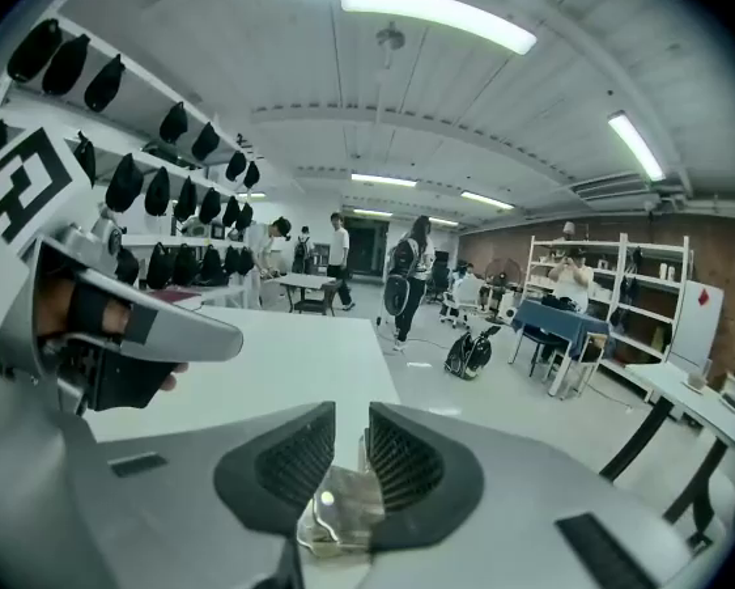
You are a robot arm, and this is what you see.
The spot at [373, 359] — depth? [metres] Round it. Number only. 0.4
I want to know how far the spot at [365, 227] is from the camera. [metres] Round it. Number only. 4.8
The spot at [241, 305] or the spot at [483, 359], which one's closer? spot at [483, 359]
